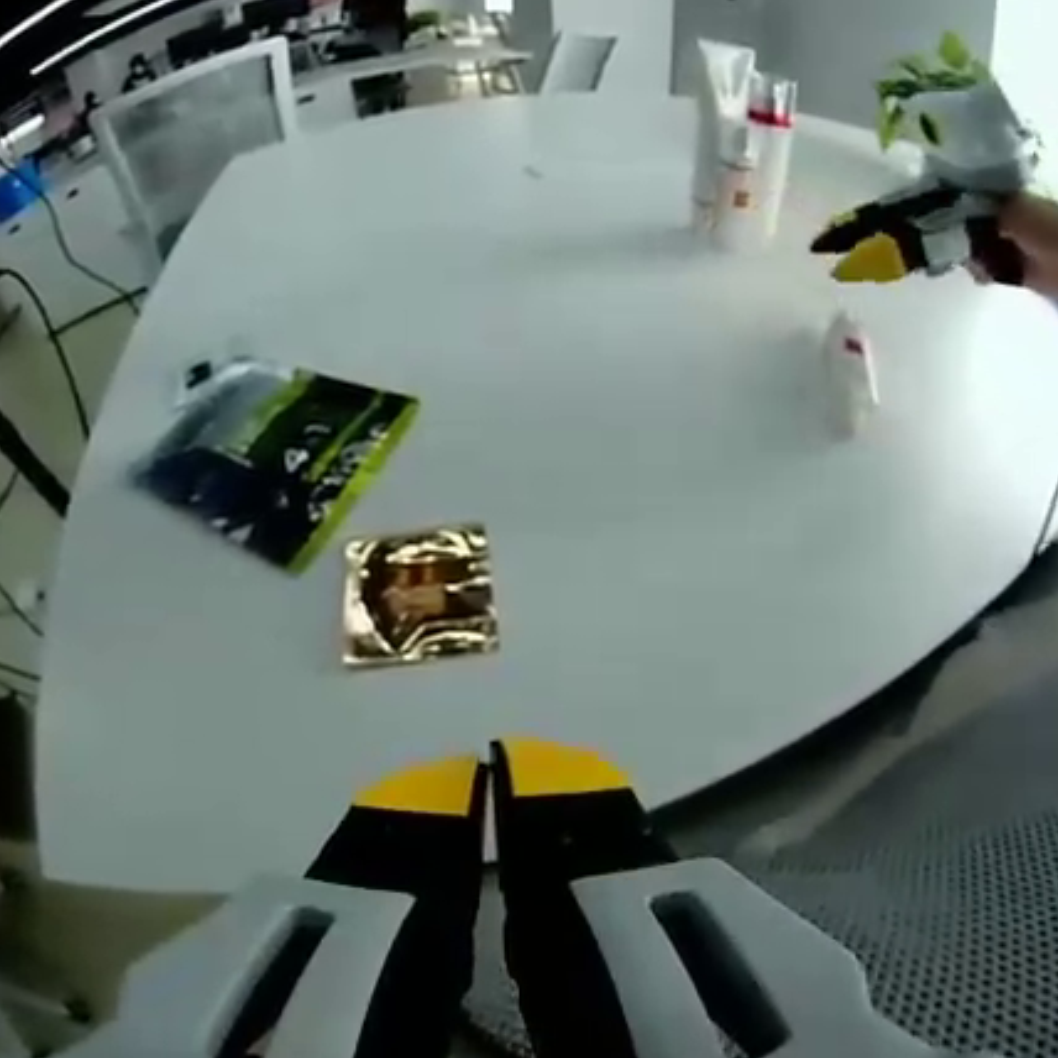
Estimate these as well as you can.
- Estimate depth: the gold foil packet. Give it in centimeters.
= 21.7
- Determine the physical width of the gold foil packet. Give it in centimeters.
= 6.4
